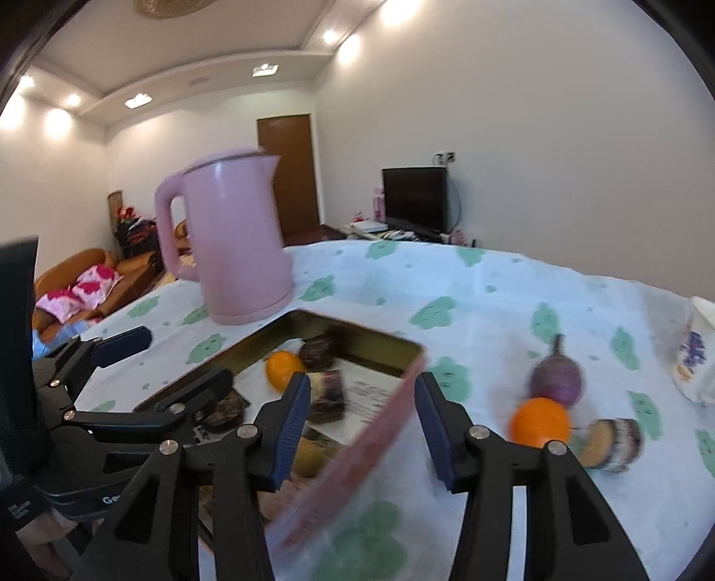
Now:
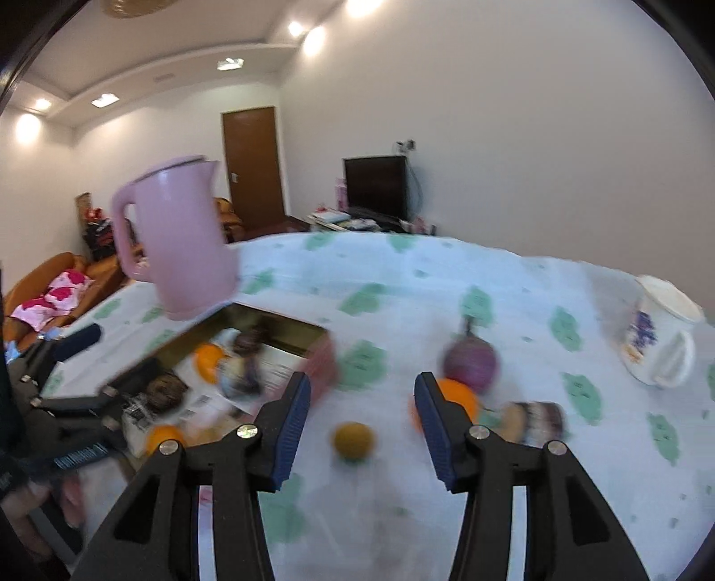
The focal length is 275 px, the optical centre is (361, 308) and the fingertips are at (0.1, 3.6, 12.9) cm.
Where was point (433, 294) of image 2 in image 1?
[504, 310]
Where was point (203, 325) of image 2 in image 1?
[264, 332]
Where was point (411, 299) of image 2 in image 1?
[484, 314]
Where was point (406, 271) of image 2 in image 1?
[476, 286]
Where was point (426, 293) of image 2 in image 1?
[498, 309]
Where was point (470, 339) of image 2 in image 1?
[557, 357]
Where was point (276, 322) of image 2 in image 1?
[351, 333]
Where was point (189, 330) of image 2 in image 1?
[250, 337]
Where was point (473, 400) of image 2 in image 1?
[564, 418]
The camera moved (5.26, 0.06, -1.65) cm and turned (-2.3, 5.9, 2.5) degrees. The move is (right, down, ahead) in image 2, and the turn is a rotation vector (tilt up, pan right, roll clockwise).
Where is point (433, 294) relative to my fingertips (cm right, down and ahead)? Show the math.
Same point in image 1: (504, 310)
Lens distortion: too large to triangulate
Depth ≈ 34.2 cm
Right of the camera ≈ 9.2 cm
Down from the camera ≈ -1.8 cm
From the fingertips = (right, down, depth) - fingertips = (9.2, -1.8, 34.2) - (0.1, 3.6, 12.9) = (9.1, -5.4, 21.3) cm
Between the fingers? no
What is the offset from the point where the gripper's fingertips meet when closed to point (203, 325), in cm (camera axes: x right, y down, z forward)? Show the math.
Same point in image 1: (264, 332)
Lens distortion: too large to triangulate
Depth ≈ 26.1 cm
Right of the camera ≈ -17.0 cm
Down from the camera ≈ 1.9 cm
From the fingertips = (right, down, depth) - fingertips = (-17.0, 1.9, 26.1) - (0.1, 3.6, 12.9) = (-17.1, -1.7, 13.2) cm
Between the fingers? no
